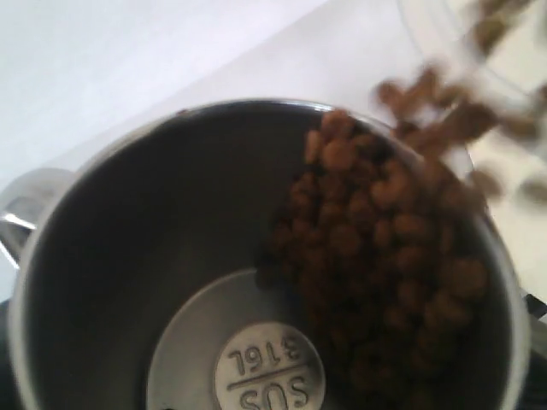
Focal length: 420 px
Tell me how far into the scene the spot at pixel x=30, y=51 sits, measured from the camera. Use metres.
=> 0.323 metres
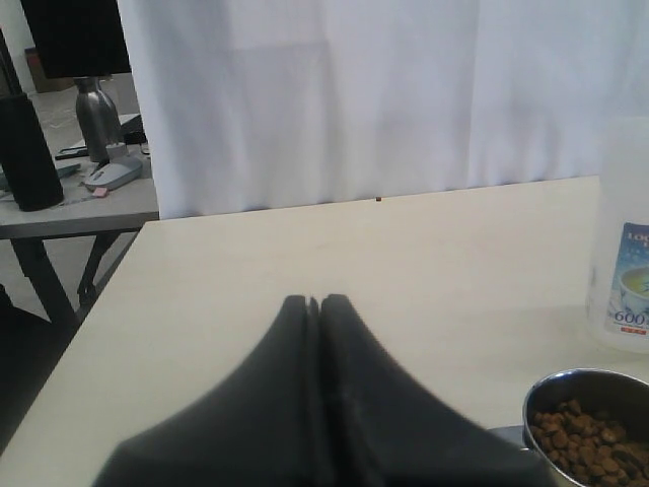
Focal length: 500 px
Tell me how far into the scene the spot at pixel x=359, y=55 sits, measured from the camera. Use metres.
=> 0.601 metres
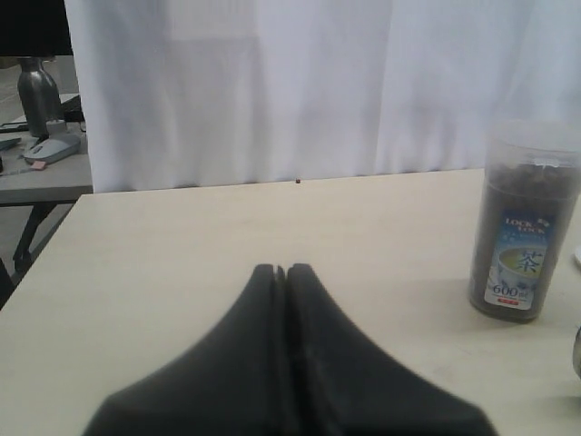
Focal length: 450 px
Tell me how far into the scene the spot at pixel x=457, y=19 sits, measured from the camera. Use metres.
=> 0.620 metres
